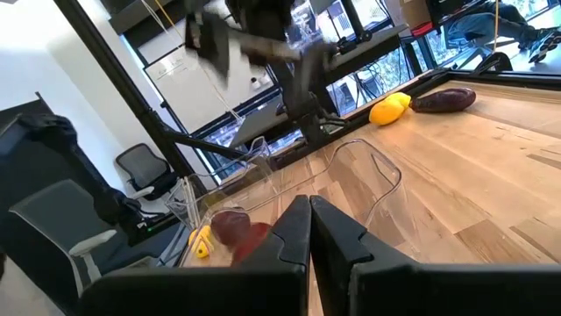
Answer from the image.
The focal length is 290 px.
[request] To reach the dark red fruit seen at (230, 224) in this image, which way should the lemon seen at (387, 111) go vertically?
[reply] down
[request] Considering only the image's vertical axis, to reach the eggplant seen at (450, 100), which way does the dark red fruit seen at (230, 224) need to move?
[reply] up
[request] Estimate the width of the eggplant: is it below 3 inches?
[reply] yes
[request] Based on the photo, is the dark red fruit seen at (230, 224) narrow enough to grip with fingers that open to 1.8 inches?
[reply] no
